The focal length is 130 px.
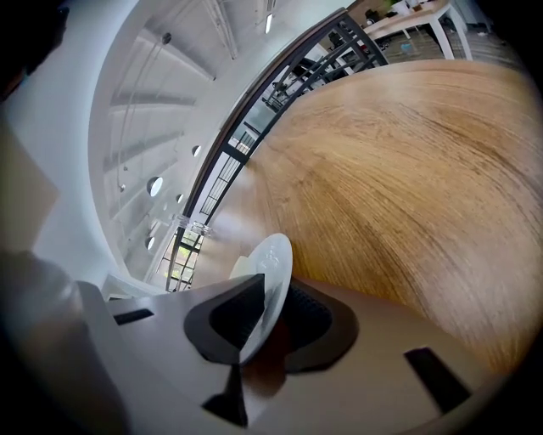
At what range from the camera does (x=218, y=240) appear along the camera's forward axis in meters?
0.402

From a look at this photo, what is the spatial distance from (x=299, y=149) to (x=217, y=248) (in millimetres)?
349

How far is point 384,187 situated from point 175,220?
74.0 centimetres

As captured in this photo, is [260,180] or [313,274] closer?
[313,274]

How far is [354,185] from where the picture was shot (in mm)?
100

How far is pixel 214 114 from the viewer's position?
4.006 m

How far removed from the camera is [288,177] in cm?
20.5

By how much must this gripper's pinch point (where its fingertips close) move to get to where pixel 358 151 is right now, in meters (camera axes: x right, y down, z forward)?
(0.096, -0.116, 0.003)

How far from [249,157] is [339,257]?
2.779 feet

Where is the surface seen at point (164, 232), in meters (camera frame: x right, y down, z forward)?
(-4.475, 0.825, 4.350)

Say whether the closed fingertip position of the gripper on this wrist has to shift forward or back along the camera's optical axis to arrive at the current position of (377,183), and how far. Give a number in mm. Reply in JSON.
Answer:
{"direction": "back", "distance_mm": 24}

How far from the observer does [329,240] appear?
0.326ft

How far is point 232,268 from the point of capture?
0.724ft

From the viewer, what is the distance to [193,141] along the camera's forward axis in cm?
436.5

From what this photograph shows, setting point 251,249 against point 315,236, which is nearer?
point 315,236

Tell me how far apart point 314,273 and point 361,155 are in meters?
0.118

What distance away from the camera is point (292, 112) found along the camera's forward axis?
0.429 metres

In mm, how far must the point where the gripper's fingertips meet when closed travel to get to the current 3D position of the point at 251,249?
93

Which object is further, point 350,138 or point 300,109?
point 300,109

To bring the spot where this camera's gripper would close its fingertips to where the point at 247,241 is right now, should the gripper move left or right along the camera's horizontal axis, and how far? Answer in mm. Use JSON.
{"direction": "left", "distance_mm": 37}

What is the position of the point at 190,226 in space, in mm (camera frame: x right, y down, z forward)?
(-414, 71, 583)

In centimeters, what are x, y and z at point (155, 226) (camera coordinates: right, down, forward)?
(-459.4, 55.0, 400.4)

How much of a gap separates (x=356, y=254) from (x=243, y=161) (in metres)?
0.860

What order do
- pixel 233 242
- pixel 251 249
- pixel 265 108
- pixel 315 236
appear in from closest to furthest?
1. pixel 315 236
2. pixel 251 249
3. pixel 233 242
4. pixel 265 108

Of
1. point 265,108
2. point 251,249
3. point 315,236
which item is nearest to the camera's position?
point 315,236

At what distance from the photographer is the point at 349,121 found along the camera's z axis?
139 mm

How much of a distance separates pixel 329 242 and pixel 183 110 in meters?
5.528
